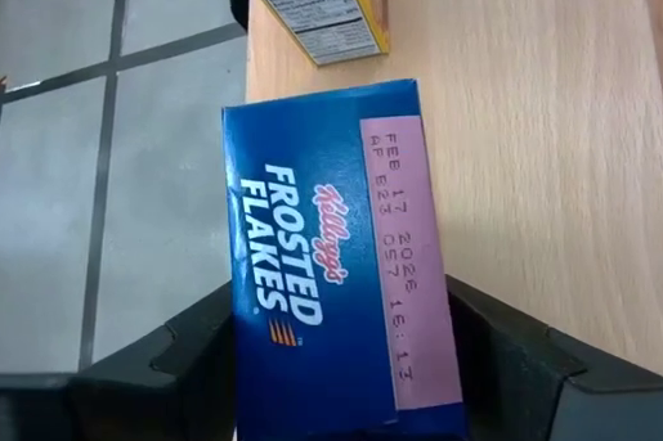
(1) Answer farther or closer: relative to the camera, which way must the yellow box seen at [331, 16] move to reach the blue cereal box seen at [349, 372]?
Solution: closer
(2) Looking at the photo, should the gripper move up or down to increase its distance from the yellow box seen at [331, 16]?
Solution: down
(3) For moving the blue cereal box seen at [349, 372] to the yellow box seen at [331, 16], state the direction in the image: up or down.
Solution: up
